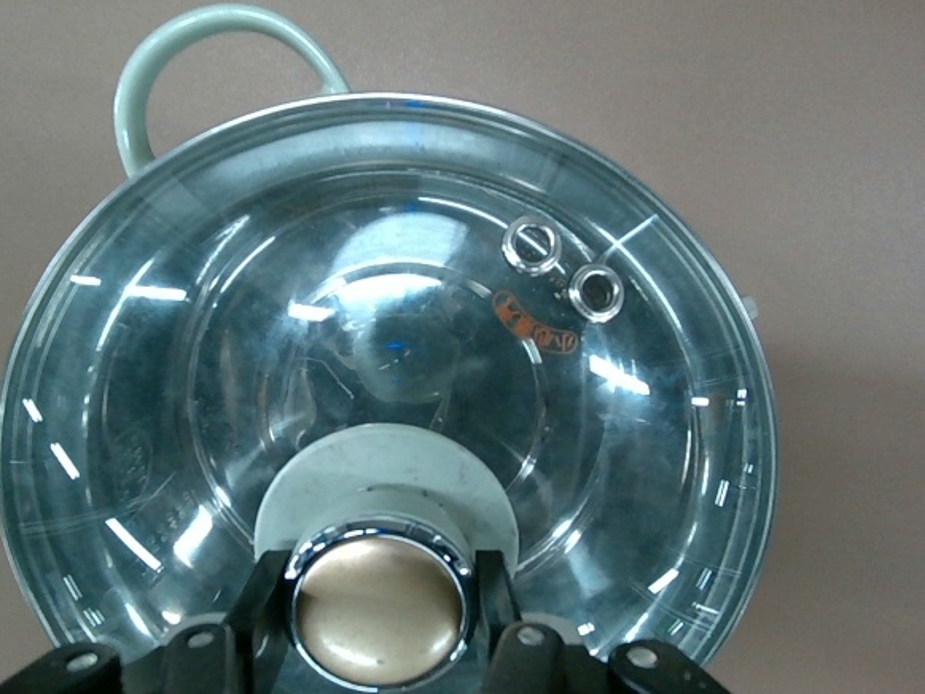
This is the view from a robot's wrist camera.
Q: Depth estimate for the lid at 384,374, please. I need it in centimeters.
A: 20.5 centimeters
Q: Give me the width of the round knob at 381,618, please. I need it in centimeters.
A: 3.8 centimeters
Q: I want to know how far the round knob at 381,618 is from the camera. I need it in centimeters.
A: 13.8 centimeters
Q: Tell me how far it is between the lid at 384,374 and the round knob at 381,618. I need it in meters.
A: 0.084 meters
